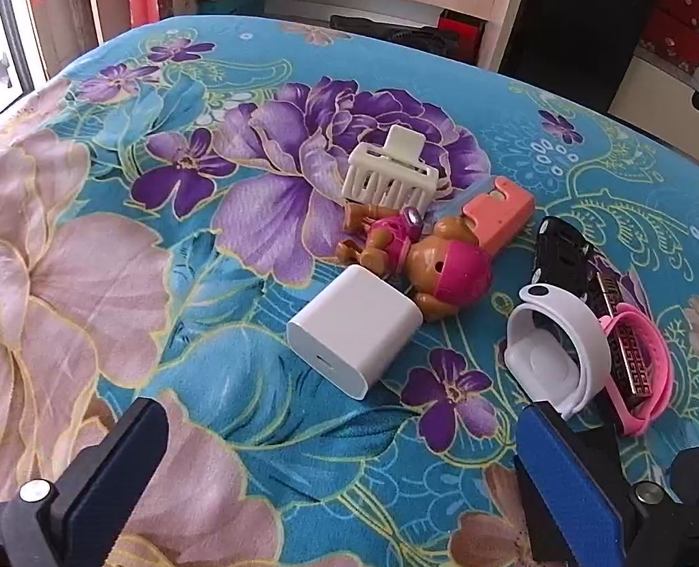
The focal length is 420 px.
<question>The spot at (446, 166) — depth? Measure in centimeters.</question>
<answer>Depth: 27.9 centimetres.</answer>
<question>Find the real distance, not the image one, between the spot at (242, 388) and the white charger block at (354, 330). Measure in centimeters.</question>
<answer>~5.3 centimetres</answer>
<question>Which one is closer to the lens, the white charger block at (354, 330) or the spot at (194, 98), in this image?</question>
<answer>The white charger block at (354, 330).</answer>
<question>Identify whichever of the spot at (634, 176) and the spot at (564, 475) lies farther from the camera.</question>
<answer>The spot at (634, 176) is further away.</answer>
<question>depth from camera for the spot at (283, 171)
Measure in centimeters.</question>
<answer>25.2 centimetres, roughly.</answer>
